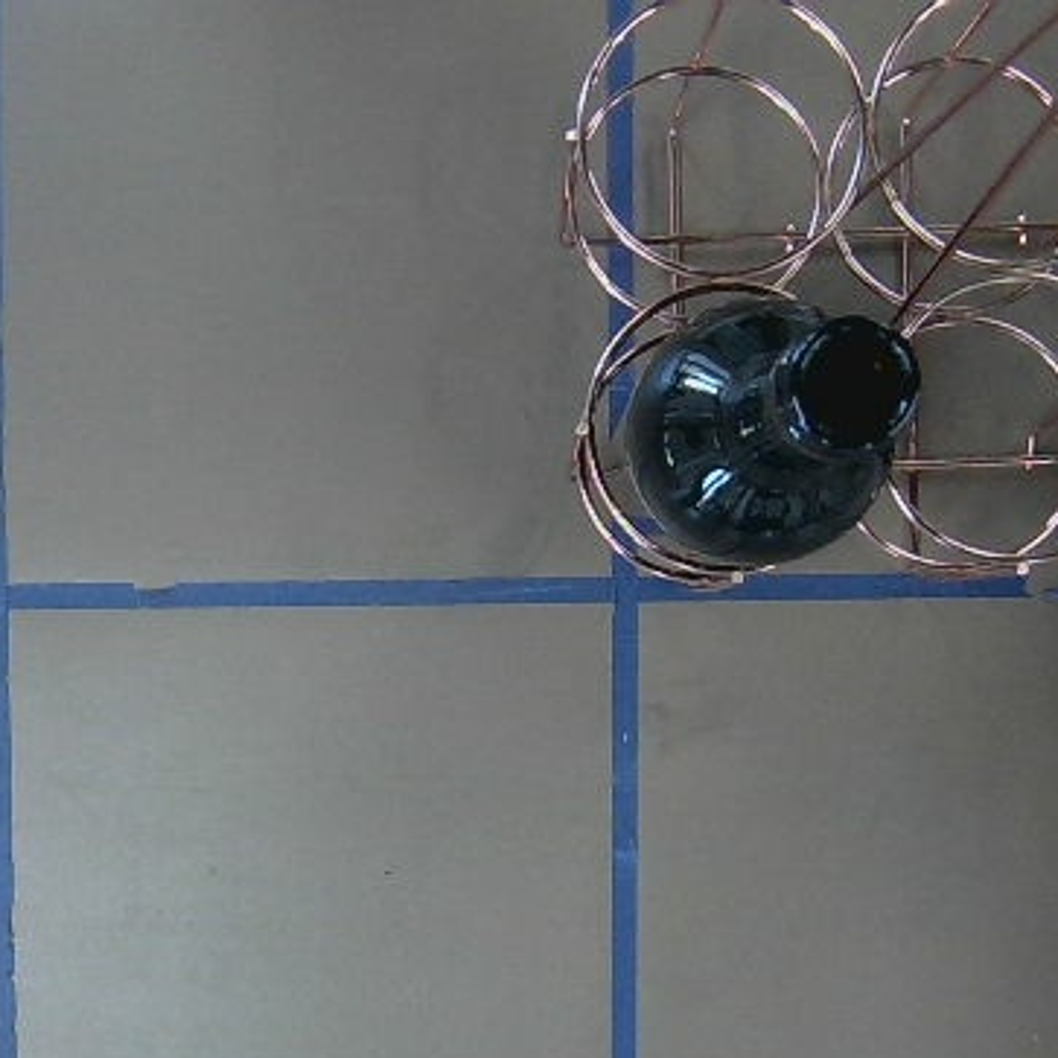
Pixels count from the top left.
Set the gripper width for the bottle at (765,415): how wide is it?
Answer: I'd estimate 2.8 inches.
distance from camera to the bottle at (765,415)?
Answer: 11.5 inches.
